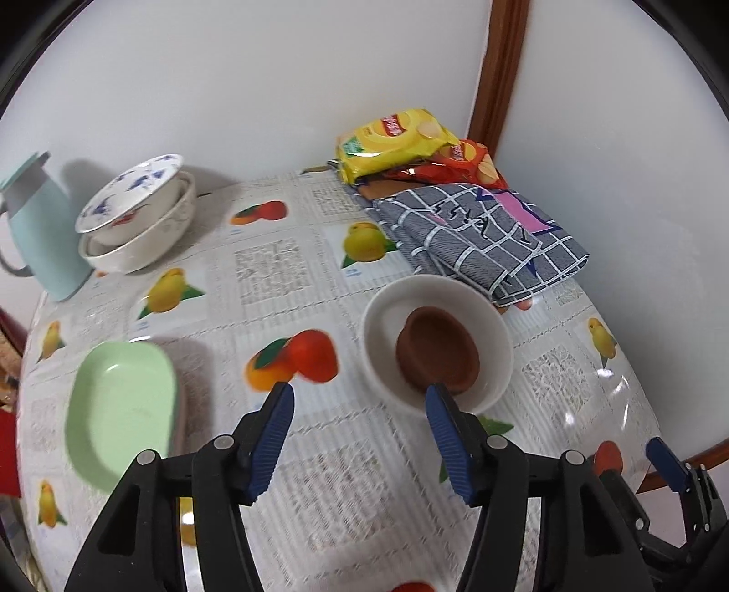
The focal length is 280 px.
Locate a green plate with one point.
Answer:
(121,402)

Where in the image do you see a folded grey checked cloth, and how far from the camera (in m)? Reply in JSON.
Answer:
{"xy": [482, 239], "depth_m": 0.308}

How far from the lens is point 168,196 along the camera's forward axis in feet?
0.872

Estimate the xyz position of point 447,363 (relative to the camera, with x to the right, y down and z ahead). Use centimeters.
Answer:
(6.5, 3.4, 20.1)

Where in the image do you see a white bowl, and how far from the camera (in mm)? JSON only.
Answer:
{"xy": [494, 329], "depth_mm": 214}

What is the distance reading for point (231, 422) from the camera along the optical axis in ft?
0.674

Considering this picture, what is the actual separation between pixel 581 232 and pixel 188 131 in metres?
0.707

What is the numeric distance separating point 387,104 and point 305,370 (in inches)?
18.96

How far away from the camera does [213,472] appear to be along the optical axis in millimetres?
61

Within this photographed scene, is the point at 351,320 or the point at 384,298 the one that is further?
the point at 351,320

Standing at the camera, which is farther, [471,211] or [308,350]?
[471,211]

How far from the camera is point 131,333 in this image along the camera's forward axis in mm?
235

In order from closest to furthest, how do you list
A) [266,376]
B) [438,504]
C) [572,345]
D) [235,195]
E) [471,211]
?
[438,504] < [266,376] < [572,345] < [471,211] < [235,195]

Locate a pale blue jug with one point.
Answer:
[38, 232]

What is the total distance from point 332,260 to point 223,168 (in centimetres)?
28.8

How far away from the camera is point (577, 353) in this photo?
10.01 inches

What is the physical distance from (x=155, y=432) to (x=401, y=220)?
32.5cm

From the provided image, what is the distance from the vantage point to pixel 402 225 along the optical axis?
0.970 feet

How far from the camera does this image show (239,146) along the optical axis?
37.3 centimetres

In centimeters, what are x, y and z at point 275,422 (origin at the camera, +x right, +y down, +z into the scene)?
(-3.0, 3.8, 9.3)

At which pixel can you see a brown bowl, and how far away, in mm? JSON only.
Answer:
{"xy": [437, 348], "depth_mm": 206}

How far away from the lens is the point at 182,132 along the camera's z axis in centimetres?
30.4
